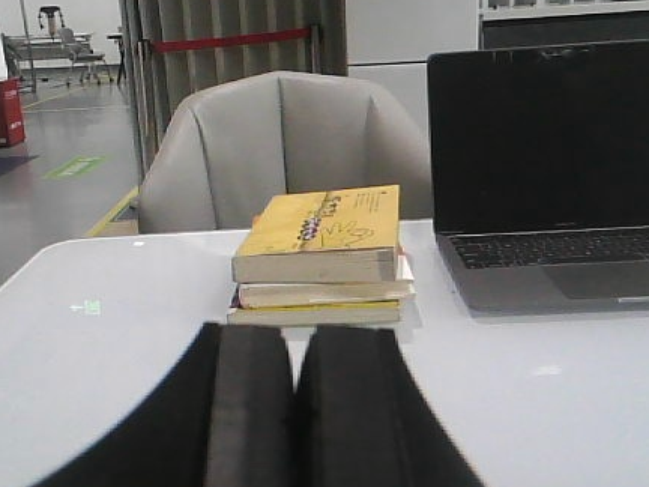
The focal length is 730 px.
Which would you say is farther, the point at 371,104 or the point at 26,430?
the point at 371,104

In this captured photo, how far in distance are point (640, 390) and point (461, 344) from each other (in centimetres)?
13.1

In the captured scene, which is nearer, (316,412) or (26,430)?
(316,412)

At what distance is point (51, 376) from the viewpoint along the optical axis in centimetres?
57.9

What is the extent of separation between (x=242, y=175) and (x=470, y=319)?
0.602 metres

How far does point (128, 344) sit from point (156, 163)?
1.700ft

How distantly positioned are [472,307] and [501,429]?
17.7 centimetres

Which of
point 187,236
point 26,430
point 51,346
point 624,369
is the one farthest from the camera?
point 187,236

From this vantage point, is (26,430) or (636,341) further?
(636,341)

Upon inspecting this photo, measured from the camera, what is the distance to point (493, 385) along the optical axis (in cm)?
53.7

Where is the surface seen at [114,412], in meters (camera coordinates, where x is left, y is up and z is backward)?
(0.149, -0.119, -0.525)

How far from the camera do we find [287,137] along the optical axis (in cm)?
118.8

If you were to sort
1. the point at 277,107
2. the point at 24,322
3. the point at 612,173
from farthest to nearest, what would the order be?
the point at 277,107 → the point at 612,173 → the point at 24,322

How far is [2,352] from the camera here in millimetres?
623

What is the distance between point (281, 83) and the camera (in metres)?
1.194

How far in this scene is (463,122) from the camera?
2.664 feet

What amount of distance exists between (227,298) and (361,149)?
1.744 ft

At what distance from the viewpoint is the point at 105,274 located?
789mm

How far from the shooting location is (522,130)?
816 millimetres

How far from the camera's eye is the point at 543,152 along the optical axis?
82.1 centimetres

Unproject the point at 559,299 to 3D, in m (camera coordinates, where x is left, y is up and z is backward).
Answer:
(-0.203, -0.048, -0.652)

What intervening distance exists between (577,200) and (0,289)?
0.628 meters

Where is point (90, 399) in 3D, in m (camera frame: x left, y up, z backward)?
(0.172, -0.114, -0.544)
